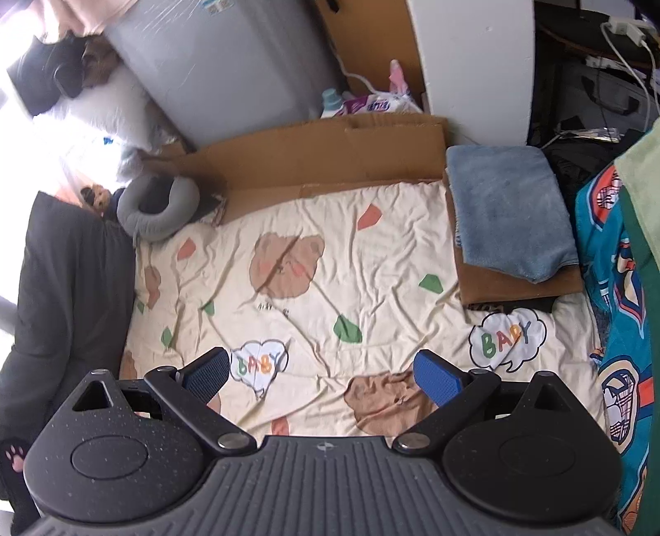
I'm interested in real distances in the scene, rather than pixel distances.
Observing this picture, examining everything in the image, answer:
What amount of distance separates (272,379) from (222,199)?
0.682 metres

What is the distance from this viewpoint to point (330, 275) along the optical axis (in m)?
0.758

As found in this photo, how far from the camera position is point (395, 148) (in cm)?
69.3

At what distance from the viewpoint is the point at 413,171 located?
763 millimetres

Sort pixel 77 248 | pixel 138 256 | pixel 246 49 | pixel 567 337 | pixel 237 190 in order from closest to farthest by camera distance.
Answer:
1. pixel 567 337
2. pixel 246 49
3. pixel 77 248
4. pixel 138 256
5. pixel 237 190

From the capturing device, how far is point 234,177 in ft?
3.313

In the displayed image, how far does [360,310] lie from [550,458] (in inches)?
25.43

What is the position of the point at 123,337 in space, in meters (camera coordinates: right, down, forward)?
(-0.712, 0.194, 0.887)

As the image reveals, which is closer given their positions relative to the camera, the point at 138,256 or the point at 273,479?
the point at 273,479

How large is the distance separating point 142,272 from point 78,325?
301 mm

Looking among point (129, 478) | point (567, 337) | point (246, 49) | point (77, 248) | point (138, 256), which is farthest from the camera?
point (138, 256)

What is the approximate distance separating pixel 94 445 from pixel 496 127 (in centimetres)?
80.1

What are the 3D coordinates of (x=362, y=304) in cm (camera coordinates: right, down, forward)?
(7.6, 5.0, 69.5)

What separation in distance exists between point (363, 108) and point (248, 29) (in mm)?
361

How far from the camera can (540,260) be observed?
1.549 ft

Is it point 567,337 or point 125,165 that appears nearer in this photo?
point 567,337

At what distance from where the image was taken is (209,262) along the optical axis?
0.904 metres

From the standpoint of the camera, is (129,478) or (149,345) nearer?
(129,478)

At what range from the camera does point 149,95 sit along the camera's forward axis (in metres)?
0.725

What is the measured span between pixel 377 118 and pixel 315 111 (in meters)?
0.217

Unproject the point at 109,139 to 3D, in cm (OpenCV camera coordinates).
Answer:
(-78.7, -50.8, 80.8)

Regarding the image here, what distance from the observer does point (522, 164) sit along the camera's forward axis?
540mm

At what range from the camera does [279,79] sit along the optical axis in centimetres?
66.7
